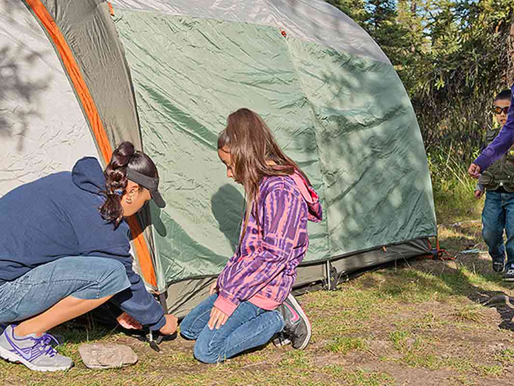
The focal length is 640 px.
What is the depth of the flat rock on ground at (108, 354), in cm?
304.3
